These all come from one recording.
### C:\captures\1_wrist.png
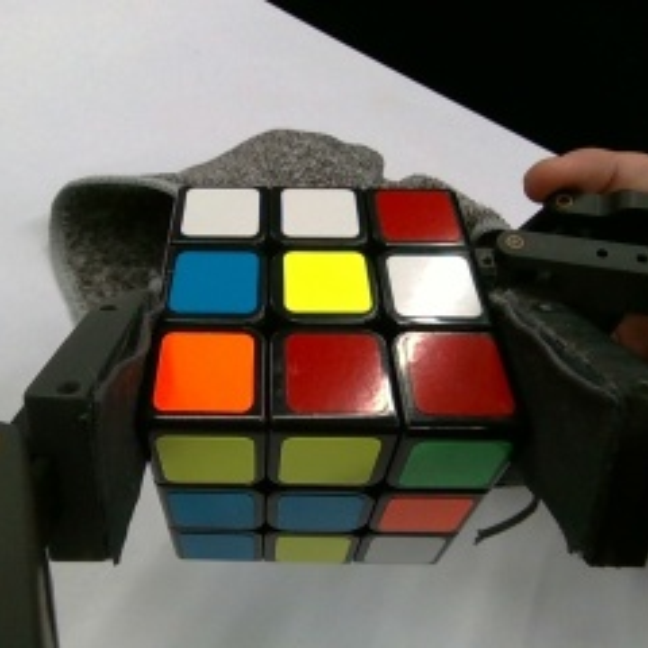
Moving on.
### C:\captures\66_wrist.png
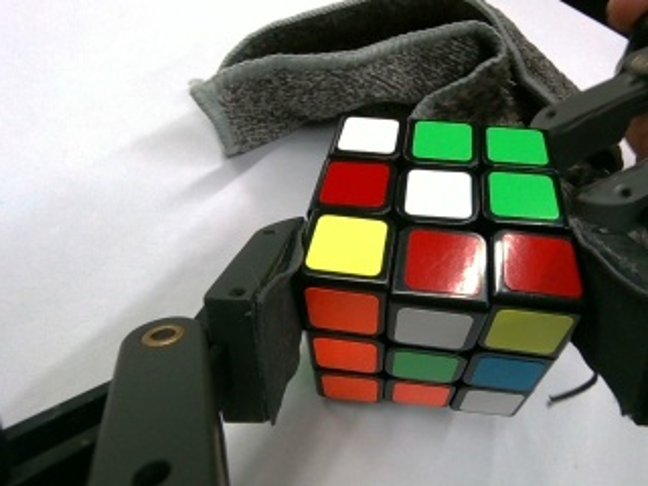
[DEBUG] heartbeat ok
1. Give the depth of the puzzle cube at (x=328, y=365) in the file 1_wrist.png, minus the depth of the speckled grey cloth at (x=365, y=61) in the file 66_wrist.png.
-2.7 inches
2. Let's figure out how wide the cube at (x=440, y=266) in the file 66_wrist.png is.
2.0 inches
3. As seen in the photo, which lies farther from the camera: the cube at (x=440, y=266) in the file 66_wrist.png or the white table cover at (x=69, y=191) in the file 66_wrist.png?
the white table cover
